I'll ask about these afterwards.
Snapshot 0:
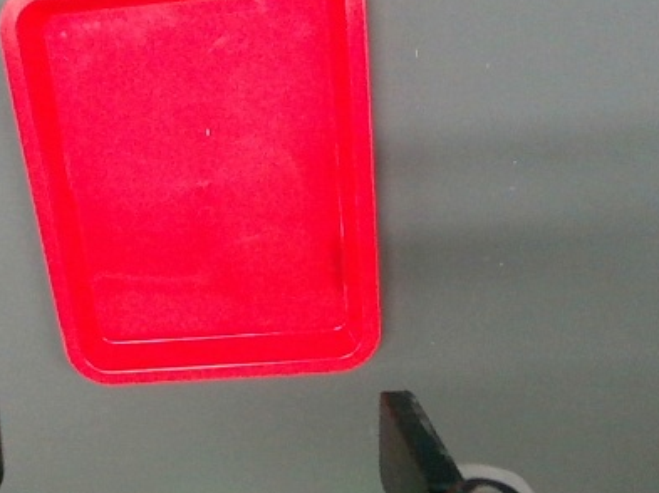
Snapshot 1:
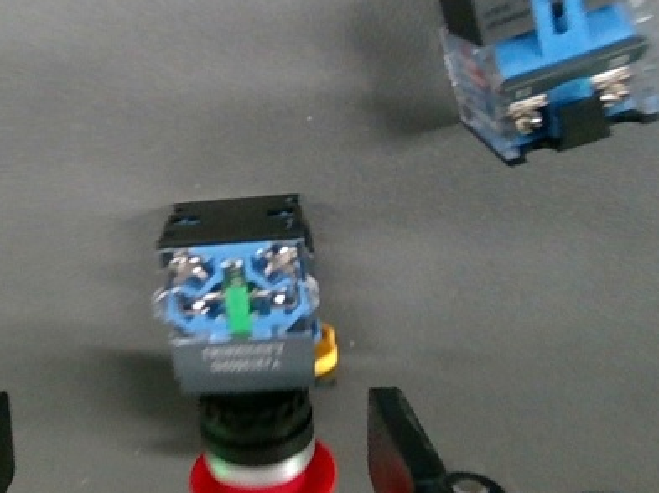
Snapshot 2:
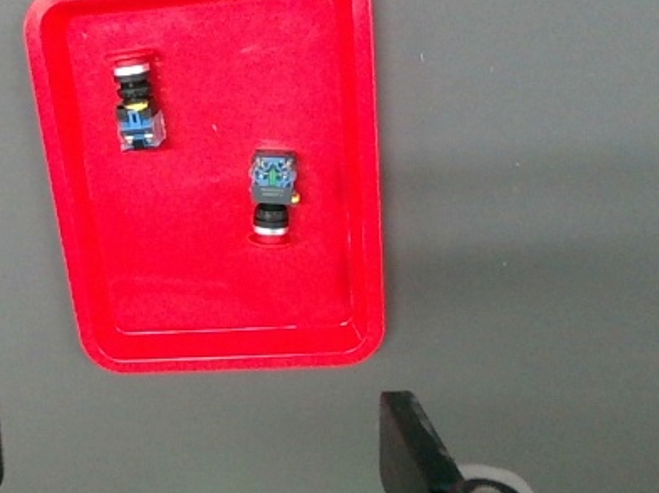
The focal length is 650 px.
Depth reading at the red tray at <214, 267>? 569 millimeters.
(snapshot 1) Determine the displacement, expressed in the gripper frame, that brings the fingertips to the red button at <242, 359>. Right: 12 millimeters, then up: 24 millimeters, then back: 12 millimeters.
